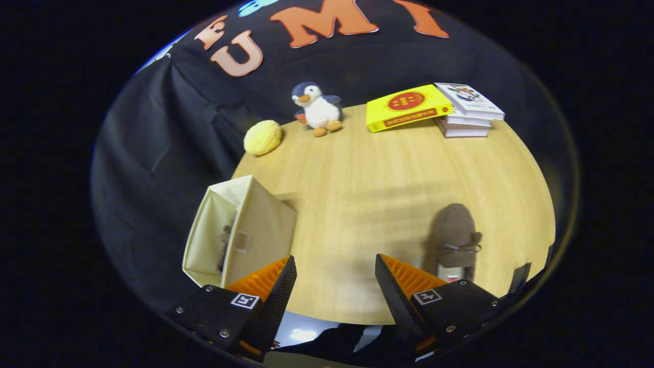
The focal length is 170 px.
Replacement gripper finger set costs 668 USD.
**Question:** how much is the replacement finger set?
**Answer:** The replacement finger set costs 668 USD.

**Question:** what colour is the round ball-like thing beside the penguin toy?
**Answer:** It's pale yellow.

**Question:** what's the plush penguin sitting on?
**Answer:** The penguin is on the wooden table.

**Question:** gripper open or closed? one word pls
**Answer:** Open

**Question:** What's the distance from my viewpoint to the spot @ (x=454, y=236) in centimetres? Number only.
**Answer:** 19.1

